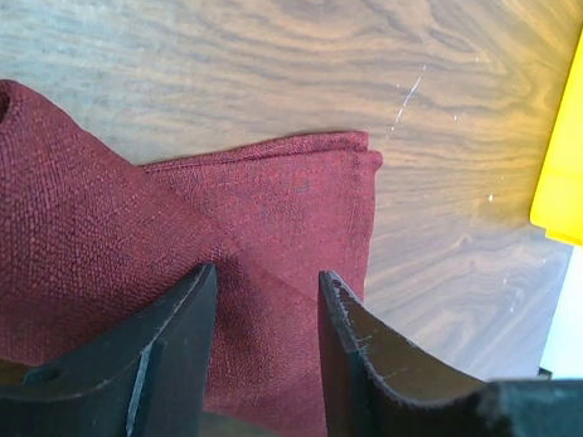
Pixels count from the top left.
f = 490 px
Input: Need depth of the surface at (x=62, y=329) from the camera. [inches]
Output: Seen from the camera, the surface at (x=62, y=329) lies at a depth of 4.8 in.
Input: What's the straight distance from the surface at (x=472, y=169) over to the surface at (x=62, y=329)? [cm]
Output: The distance from the surface at (x=472, y=169) to the surface at (x=62, y=329) is 27.7 cm.
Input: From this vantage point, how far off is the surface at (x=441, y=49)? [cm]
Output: The distance from the camera to the surface at (x=441, y=49) is 25.3 cm.
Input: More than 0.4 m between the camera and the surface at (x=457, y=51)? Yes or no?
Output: no
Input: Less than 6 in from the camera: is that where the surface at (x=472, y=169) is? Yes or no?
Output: no
